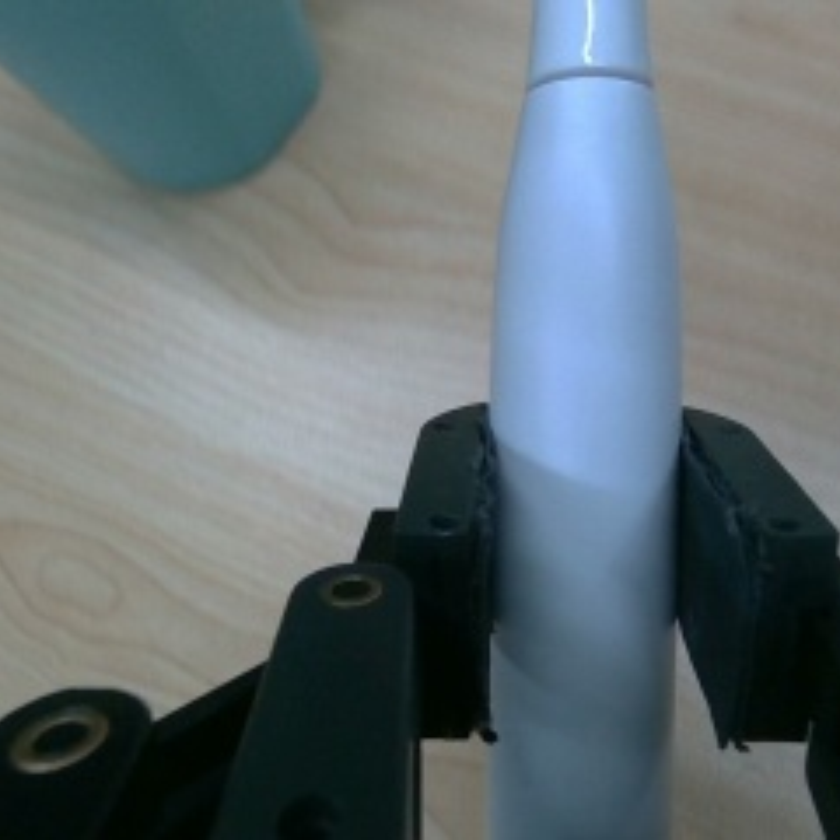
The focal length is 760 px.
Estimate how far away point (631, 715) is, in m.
0.092
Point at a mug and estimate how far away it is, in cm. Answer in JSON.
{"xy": [148, 78], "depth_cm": 19.1}
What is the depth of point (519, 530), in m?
0.093
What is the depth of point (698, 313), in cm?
19.4
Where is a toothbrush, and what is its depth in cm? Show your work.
Pixel: (586, 435)
Edge pixels: (491, 420), (680, 420)
Span in the image = 680 - 491 = 189 px
True span ≈ 2.3 cm
Distance from the camera = focal length × true span / span in the image = 760 × 2.3 / 189 = 9.2 cm
